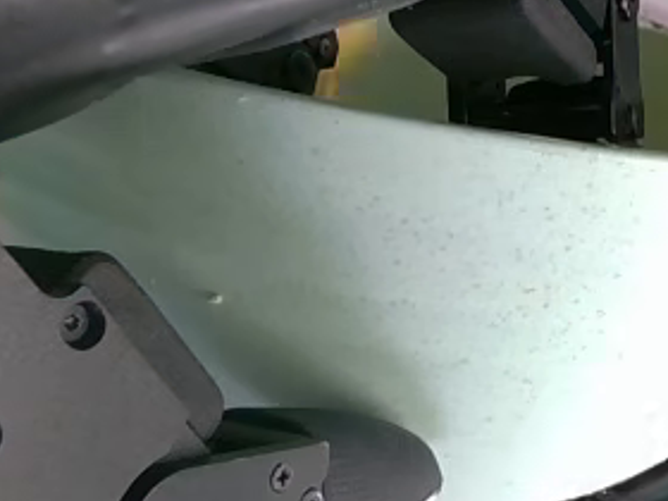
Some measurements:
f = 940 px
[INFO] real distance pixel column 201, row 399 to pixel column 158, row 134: 3 cm
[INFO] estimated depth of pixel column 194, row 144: 11 cm
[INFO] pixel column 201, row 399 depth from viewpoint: 10 cm
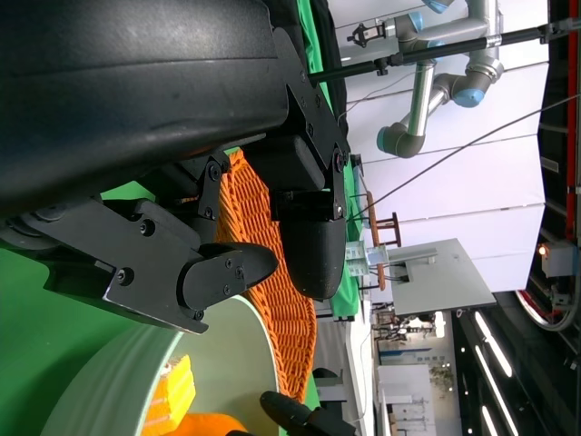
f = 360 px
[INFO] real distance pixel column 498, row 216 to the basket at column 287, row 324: 186 cm
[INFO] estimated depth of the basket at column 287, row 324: 52 cm
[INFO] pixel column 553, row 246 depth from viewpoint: 374 cm
